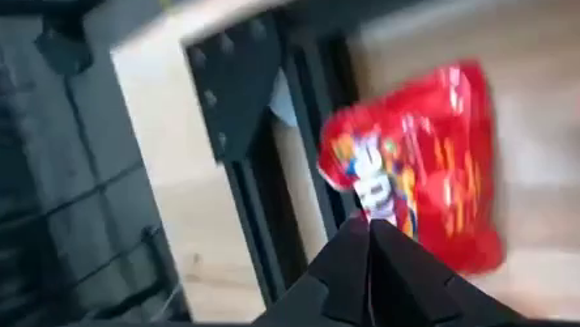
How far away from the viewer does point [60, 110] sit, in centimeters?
Approximately 240.8 centimeters.
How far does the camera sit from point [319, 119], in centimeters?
Approximately 16.6 centimeters.
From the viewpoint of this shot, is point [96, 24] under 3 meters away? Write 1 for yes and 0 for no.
1
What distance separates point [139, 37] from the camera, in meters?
Approximately 0.260 meters.
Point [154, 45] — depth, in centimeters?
Approximately 24.9 centimeters.
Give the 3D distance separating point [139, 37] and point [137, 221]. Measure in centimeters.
Approximately 204.1 centimeters.
